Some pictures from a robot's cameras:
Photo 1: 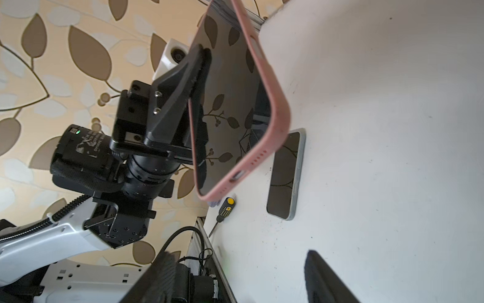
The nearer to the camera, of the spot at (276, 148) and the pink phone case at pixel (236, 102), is the spot at (276, 148).
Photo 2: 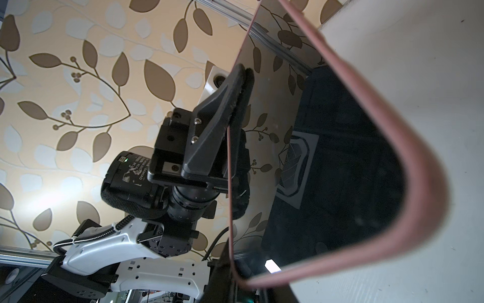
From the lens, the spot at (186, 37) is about 64.9 centimeters away.
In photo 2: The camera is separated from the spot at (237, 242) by 15.9 centimeters.
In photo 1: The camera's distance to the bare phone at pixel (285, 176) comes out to 38.0 centimeters.
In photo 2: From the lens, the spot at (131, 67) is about 61.8 centimeters away.
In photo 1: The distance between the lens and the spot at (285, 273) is 33.3 centimeters.
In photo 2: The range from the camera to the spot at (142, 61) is 62.5 centimeters.
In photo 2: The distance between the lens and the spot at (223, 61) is 68.7 centimeters.
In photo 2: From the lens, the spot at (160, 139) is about 16.7 centimeters away.
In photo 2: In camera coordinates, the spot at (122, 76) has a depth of 61.5 centimeters.
